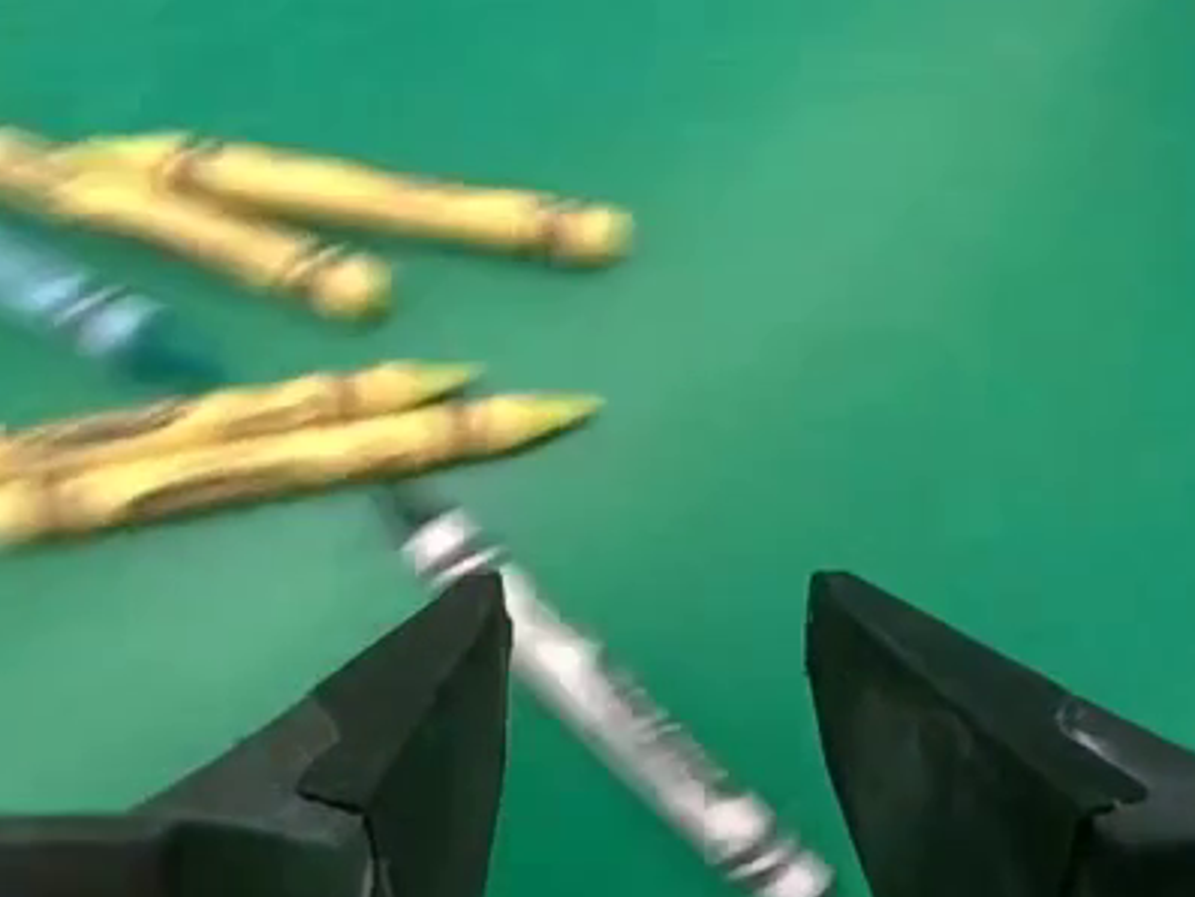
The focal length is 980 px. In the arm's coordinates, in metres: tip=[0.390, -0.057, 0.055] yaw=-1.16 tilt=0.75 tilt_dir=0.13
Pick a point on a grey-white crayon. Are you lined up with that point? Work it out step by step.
Grey-white crayon: pixel (618, 714)
Spot straight below the gripper: (558, 679)
Gap right in the picture ≈ 0.010 m
Gap up in the picture ≈ -0.005 m
Picture right, in the arm's axes = (cos(yaw), sin(yaw)) = (cos(-1.16), sin(-1.16)) = (0.399, -0.917)
Picture up, in the arm's axes = (-sin(yaw), cos(yaw)) = (0.917, 0.399)
Move = gap right × picture right + gap up × picture up = 0.010 × (0.399, -0.917) + (-0.005) × (0.917, 0.399) = (-0.001, -0.011) m
New position = tip + move = (0.390, -0.057) + (-0.001, -0.011) = (0.389, -0.068) m
Distance to move = √((-0.001)² + (-0.011)²) = 0.011 m
Lined up (within 0.02 m)? 0.011 < 0.02, so yes
